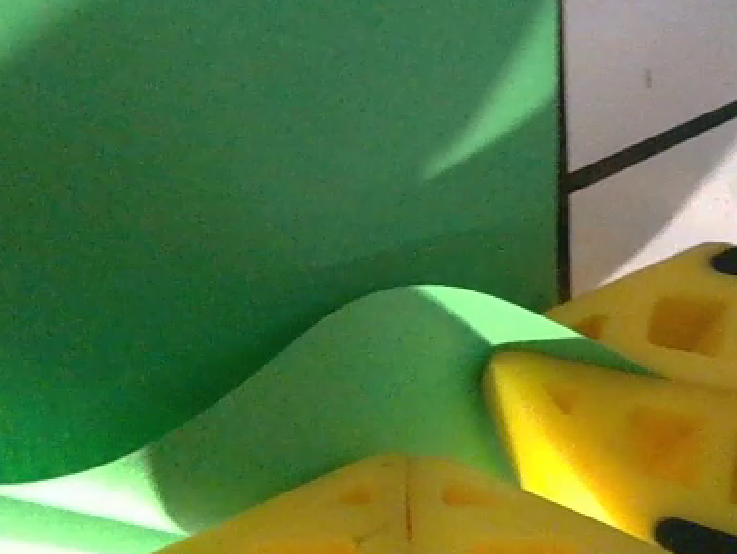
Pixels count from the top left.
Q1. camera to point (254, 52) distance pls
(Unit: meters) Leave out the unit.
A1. 0.086

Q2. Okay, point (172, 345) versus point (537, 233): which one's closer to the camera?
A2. point (172, 345)

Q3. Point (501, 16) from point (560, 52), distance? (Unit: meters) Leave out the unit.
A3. 0.016

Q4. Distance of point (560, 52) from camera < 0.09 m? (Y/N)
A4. N

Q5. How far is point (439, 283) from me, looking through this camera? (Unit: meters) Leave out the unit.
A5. 0.116

